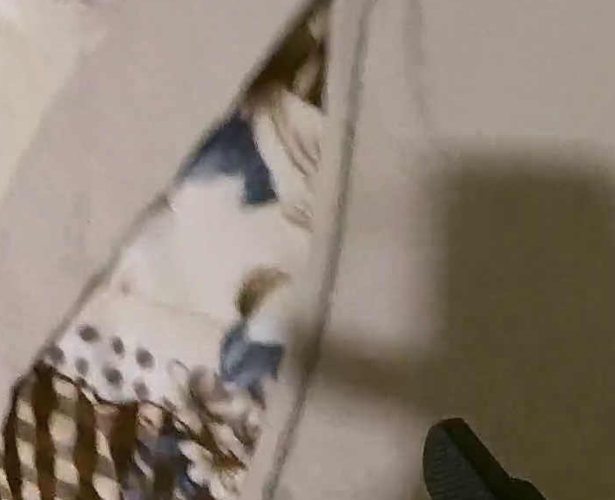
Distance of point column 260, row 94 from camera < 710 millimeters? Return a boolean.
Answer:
True
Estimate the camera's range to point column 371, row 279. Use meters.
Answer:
0.251 meters.
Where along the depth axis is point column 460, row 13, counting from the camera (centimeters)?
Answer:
26.0 centimeters.
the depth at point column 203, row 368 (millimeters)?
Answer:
266 millimeters.
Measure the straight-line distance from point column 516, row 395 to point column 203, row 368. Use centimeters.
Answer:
15.7 centimeters.
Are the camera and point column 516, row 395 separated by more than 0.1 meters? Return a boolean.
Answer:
True
